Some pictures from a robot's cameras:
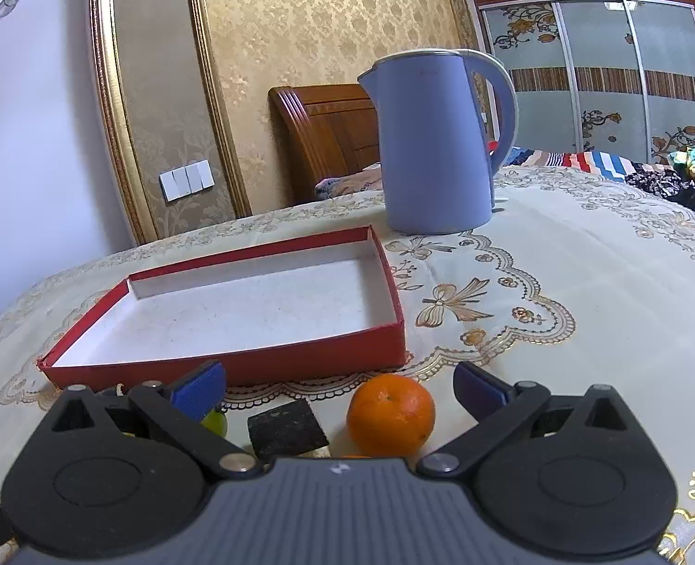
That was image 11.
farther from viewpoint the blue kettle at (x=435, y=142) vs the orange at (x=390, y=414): blue kettle
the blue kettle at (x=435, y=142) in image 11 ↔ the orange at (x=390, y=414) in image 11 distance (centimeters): 33.3
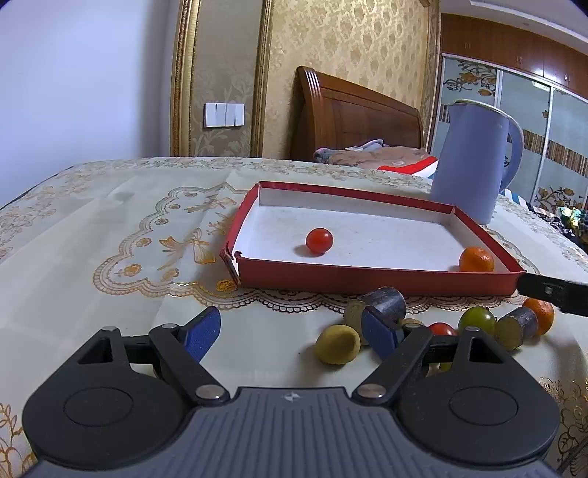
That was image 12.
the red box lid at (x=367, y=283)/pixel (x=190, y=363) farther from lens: red box lid at (x=367, y=283)
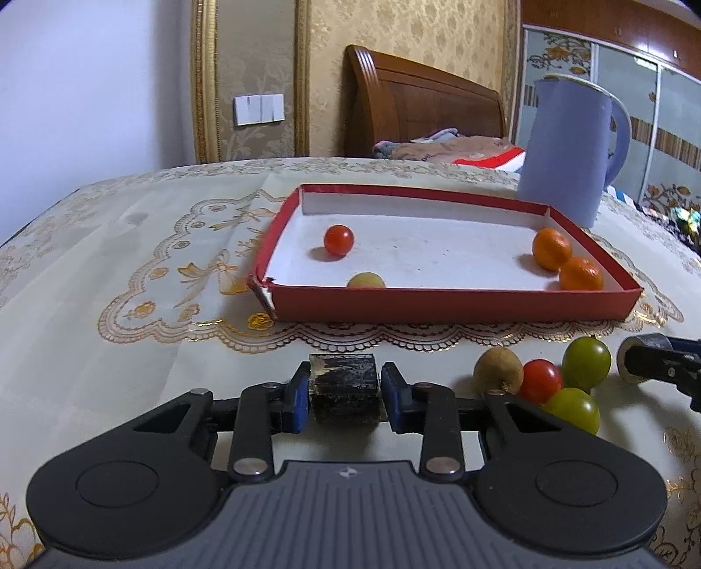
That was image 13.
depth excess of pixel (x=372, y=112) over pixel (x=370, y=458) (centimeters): 96.2
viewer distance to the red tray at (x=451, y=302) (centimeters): 19.5
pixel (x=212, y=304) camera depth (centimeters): 21.7
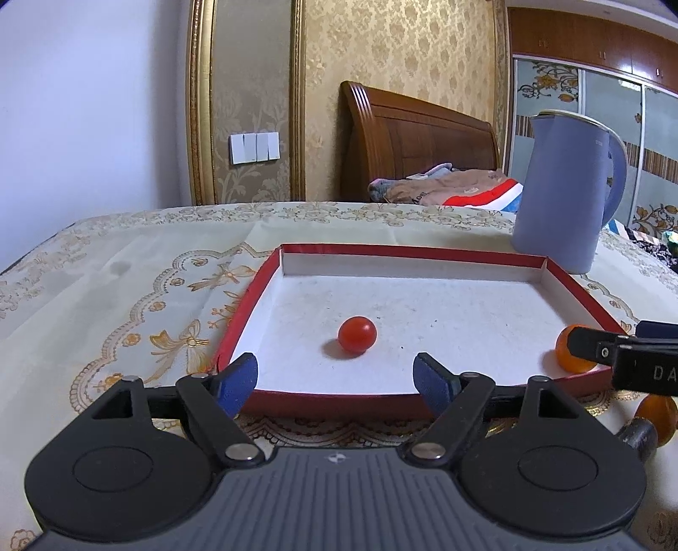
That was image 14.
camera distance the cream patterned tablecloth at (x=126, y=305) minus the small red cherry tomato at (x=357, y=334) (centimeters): 4.9
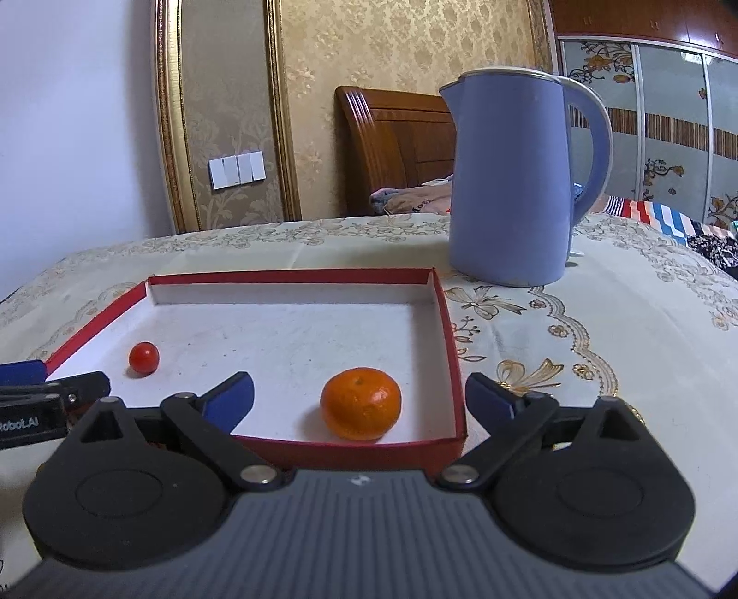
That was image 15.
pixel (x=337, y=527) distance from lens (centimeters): 4.4
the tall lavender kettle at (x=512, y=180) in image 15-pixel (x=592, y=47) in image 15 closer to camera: tall lavender kettle at (x=512, y=180) in image 15
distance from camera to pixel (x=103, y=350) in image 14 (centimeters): 20.9
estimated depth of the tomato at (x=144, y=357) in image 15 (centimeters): 23.3
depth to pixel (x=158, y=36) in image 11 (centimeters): 77.1
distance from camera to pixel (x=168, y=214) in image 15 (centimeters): 92.0
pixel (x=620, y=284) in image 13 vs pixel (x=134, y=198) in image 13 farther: pixel (x=134, y=198) in image 13
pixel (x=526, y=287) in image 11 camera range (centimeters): 26.5
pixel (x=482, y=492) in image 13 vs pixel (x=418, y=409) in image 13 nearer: pixel (x=482, y=492) in image 13
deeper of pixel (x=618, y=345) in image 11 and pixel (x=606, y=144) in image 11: pixel (x=606, y=144) in image 11
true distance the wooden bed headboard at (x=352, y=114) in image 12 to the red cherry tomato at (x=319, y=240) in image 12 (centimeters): 140.3
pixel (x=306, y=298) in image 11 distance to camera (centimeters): 31.6
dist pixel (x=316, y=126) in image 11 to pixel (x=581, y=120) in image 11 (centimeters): 281.9
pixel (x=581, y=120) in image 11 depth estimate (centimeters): 247.6
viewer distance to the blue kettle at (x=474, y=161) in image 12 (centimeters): 41.1
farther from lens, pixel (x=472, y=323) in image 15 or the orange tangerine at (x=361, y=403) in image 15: pixel (x=472, y=323) in image 15
